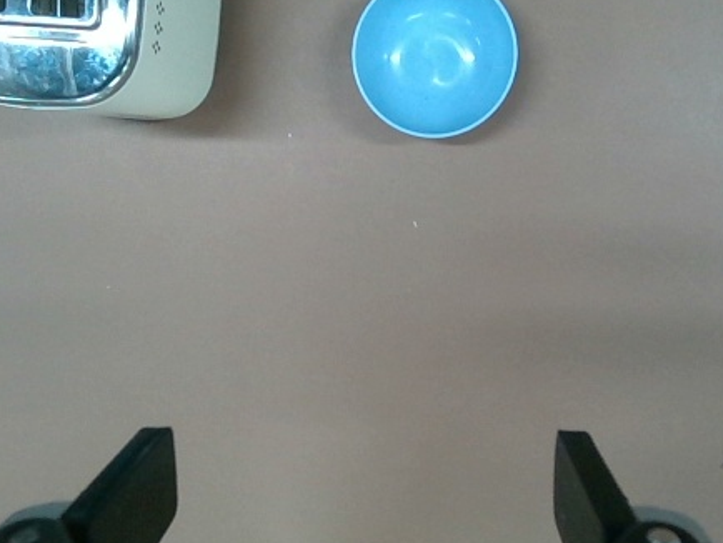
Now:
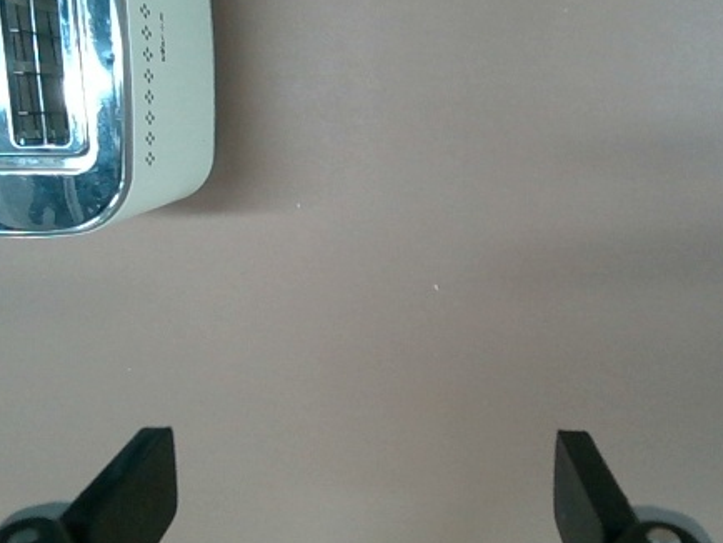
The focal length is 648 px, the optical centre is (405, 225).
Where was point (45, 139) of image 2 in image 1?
[59, 15]
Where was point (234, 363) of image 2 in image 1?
[212, 286]
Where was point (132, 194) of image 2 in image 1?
[134, 79]
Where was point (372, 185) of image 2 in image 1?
[361, 120]
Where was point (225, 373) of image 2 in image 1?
[203, 296]
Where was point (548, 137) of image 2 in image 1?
[531, 86]
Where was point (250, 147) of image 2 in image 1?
[248, 74]
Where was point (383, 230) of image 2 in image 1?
[369, 164]
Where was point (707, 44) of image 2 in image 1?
[682, 11]
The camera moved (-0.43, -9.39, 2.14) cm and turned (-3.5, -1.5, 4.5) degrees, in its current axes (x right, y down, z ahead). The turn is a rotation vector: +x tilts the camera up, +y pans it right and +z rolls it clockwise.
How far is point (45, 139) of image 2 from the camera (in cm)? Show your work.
In image 1: (59, 15)
Lens distortion: small
With the camera's turn undone = (59, 15) rotated by (3.5, 1.5, -4.5) degrees = (57, 1)
Parallax in y = 1 - 139 = -138 px
Pixels from centre = 1 - 225 = -224 px
Depth = (focal length × move down - pixels from centre × move ahead) / parallax = (648 × (-9.39) - (-224) × 2.14) / (-138) = (-6084.72 - (-479.36)) / (-138) = -5605.36 / (-138) = 40.6 cm
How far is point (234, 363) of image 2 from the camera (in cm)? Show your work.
In image 1: (212, 286)
Lens distortion: small
With the camera's turn undone = (212, 286) rotated by (3.5, 1.5, -4.5) degrees = (235, 260)
Parallax in y = 260 - 363 = -103 px
Pixels from centre = 260 - 225 = 35 px
Depth = (focal length × move down - pixels from centre × move ahead) / parallax = (648 × (-9.39) - 35 × 2.14) / (-103) = (-6084.72 - 74.9) / (-103) = -6159.62 / (-103) = 59.8 cm
